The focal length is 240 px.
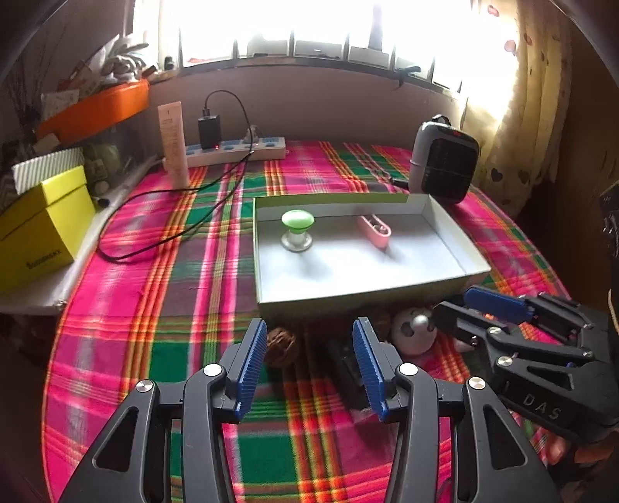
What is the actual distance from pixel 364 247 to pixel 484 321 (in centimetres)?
17.2

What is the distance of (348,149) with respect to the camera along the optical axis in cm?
50.4

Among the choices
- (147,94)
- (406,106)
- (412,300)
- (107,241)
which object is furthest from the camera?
(406,106)

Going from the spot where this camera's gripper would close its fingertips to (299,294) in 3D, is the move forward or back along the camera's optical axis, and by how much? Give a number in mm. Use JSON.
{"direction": "forward", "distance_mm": 83}

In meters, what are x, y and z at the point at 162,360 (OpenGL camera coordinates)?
(-0.120, -0.081, -0.157)

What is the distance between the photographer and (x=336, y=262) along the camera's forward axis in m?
0.243

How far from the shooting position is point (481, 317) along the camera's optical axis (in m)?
0.106

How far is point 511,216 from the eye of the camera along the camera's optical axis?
684 mm

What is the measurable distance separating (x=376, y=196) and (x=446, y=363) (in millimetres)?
211

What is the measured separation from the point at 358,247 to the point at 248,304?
0.443ft

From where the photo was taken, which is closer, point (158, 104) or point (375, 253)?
point (375, 253)

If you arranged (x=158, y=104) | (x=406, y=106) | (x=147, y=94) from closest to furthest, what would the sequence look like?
(x=147, y=94) < (x=158, y=104) < (x=406, y=106)

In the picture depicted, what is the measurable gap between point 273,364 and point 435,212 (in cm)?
27.9

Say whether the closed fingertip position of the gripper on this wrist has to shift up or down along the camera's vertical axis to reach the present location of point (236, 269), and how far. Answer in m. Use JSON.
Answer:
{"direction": "up", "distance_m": 0.028}

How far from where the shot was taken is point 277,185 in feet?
1.146

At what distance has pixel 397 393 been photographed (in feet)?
0.226

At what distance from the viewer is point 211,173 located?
1.258ft

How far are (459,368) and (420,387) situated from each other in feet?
0.488

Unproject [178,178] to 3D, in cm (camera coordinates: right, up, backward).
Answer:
(-21.1, 13.5, -32.5)

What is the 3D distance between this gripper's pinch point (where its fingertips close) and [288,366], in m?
0.060

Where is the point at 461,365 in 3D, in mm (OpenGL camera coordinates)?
(136, -92, -167)

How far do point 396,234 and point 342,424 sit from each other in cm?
22.5

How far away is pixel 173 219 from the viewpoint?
11.07 inches

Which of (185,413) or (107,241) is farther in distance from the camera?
(107,241)

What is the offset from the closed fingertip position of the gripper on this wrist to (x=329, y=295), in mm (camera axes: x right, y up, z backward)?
(14, 11, -40)

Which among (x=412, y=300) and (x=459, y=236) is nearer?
(x=412, y=300)

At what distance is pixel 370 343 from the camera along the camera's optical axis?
9.4 cm
